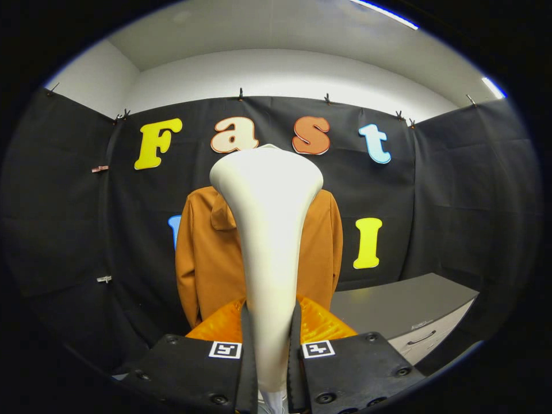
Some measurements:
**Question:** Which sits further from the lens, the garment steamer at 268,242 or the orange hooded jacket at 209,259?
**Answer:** Probably the orange hooded jacket.

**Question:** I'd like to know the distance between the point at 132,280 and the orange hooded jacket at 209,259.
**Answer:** They're about 73.2 centimetres apart.

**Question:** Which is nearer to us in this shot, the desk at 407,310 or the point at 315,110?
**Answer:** The nearer one is the desk at 407,310.

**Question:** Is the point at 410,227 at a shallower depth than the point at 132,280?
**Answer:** Nope

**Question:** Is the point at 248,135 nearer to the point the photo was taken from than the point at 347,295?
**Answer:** Nope

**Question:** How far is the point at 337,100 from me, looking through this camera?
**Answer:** 96.3 centimetres, roughly.

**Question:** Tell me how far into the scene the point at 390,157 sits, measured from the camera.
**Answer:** It's 92.9 centimetres away.

